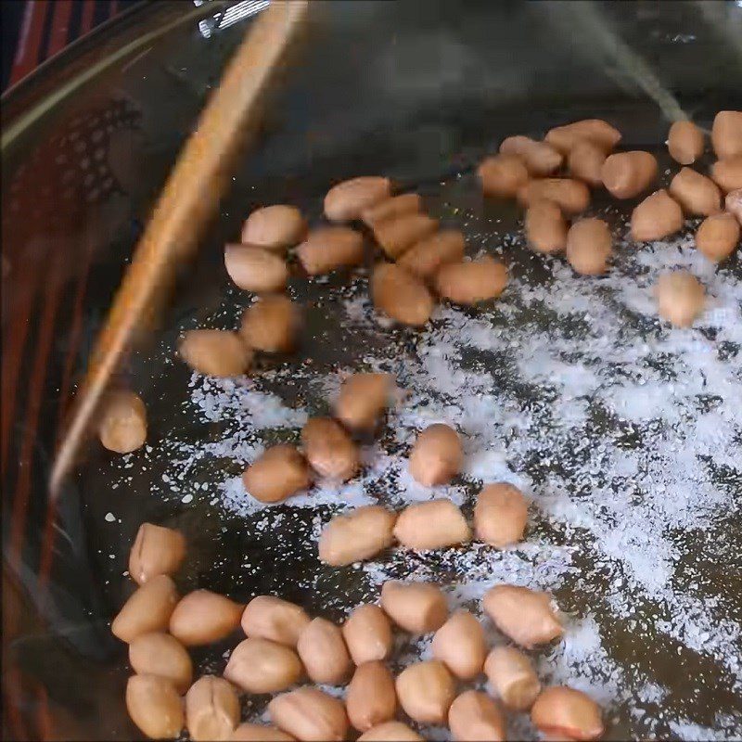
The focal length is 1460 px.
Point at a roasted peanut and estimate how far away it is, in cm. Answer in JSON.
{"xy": [522, 614], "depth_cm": 23.8}
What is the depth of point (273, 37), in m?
0.269
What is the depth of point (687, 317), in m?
0.270
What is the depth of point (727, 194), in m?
0.288
